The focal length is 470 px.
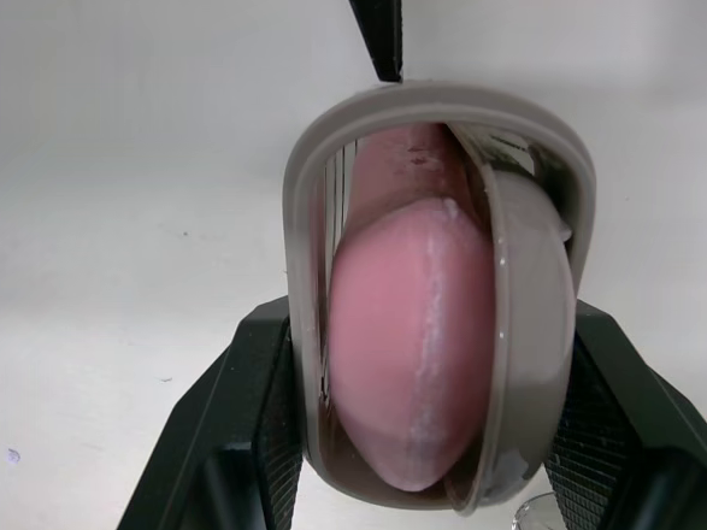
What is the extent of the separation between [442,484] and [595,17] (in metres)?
0.11

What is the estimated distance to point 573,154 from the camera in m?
0.08

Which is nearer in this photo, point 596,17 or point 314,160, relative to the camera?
point 314,160

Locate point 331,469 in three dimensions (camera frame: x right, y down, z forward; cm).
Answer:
(-0.3, 3.1, 7.2)

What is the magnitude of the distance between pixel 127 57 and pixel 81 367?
96mm

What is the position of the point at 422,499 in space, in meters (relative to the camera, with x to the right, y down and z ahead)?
(0.010, 0.034, 0.067)

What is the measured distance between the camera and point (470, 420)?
6.0 cm

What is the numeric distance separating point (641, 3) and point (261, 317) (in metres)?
0.12

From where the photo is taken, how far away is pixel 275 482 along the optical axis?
0.06 meters

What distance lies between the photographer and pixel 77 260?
0.470ft

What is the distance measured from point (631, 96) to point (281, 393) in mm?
109

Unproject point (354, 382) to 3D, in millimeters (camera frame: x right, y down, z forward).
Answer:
(0, 15, 62)

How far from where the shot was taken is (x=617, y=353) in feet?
0.21

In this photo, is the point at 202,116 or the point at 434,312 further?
the point at 202,116

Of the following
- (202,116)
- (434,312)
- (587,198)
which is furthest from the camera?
(202,116)

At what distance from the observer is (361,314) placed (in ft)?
0.20

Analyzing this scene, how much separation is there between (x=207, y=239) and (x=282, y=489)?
0.09 m

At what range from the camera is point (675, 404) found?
0.192 ft

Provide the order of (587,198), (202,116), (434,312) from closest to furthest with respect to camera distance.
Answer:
(434,312), (587,198), (202,116)

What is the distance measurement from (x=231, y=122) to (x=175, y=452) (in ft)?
0.32

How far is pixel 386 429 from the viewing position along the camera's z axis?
0.06m

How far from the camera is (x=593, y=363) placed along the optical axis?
0.06 metres

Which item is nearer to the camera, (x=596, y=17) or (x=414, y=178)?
(x=414, y=178)
